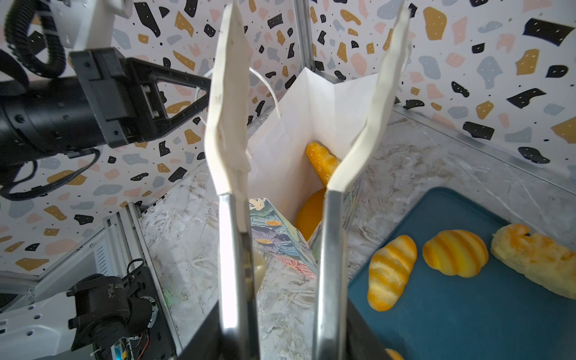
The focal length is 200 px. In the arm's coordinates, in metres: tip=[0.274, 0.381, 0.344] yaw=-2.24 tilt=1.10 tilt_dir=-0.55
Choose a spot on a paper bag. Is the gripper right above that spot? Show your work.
Paper bag: pixel (290, 149)
Spot straight below the gripper: (285, 293)
Gap right in the picture ≈ -0.018 m (measured parallel to the ground, though from here the point appears right of the landing spot)
Gap up in the picture ≈ 0.194 m
Picture right, in the arm's axes = (cos(yaw), sin(yaw)) = (cos(-2.24), sin(-2.24)) = (-0.620, -0.784)
Picture up, in the arm's axes = (-sin(yaw), cos(yaw)) = (0.784, -0.620)
Move = gap right * picture right + gap up * picture up = -0.018 * (-0.620, -0.784) + 0.194 * (0.784, -0.620) = (0.163, -0.106) m
Target = tip + move = (0.274, 0.381) + (0.163, -0.106) = (0.437, 0.275) m
Length of the move = sqrt(0.163^2 + (-0.106)^2) = 0.194 m
Lined up (within 0.02 m)? 0.194 >= 0.02, so no
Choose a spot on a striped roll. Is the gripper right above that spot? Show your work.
Striped roll: pixel (390, 270)
Spot straight below the gripper: (285, 293)
Gap right in the picture ≈ 0.115 m
Gap up in the picture ≈ 0.068 m
Picture right, in the arm's axes = (cos(yaw), sin(yaw)) = (cos(-2.24), sin(-2.24)) = (-0.620, -0.784)
Picture up, in the arm's axes = (-sin(yaw), cos(yaw)) = (0.784, -0.620)
Move = gap right * picture right + gap up * picture up = 0.115 * (-0.620, -0.784) + 0.068 * (0.784, -0.620) = (-0.018, -0.132) m
Target = tip + move = (0.274, 0.381) + (-0.018, -0.132) = (0.256, 0.249) m
Length of the move = sqrt((-0.018)^2 + (-0.132)^2) = 0.133 m
Lined up (within 0.02 m)? 0.133 >= 0.02, so no
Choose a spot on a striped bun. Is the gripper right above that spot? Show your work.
Striped bun: pixel (455, 252)
Spot straight below the gripper: (285, 293)
Gap right in the picture ≈ 0.214 m
Gap up in the picture ≈ 0.086 m
Picture right, in the arm's axes = (cos(yaw), sin(yaw)) = (cos(-2.24), sin(-2.24)) = (-0.620, -0.784)
Picture up, in the arm's axes = (-sin(yaw), cos(yaw)) = (0.784, -0.620)
Move = gap right * picture right + gap up * picture up = 0.214 * (-0.620, -0.784) + 0.086 * (0.784, -0.620) = (-0.065, -0.221) m
Target = tip + move = (0.274, 0.381) + (-0.065, -0.221) = (0.209, 0.160) m
Length of the move = sqrt((-0.065)^2 + (-0.221)^2) = 0.230 m
Lined up (within 0.02 m)? 0.230 >= 0.02, so no
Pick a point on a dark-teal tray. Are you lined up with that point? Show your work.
Dark-teal tray: pixel (467, 311)
Spot straight below the gripper: (285, 293)
Gap right in the picture ≈ 0.217 m
Gap up in the picture ≈ 0.015 m (measured parallel to the ground, though from here the point appears below the landing spot)
Picture right, in the arm's axes = (cos(yaw), sin(yaw)) = (cos(-2.24), sin(-2.24)) = (-0.620, -0.784)
Picture up, in the arm's axes = (-sin(yaw), cos(yaw)) = (0.784, -0.620)
Move = gap right * picture right + gap up * picture up = 0.217 * (-0.620, -0.784) + 0.015 * (0.784, -0.620) = (-0.123, -0.179) m
Target = tip + move = (0.274, 0.381) + (-0.123, -0.179) = (0.151, 0.202) m
Length of the move = sqrt((-0.123)^2 + (-0.179)^2) = 0.217 m
Lined up (within 0.02 m)? 0.217 >= 0.02, so no
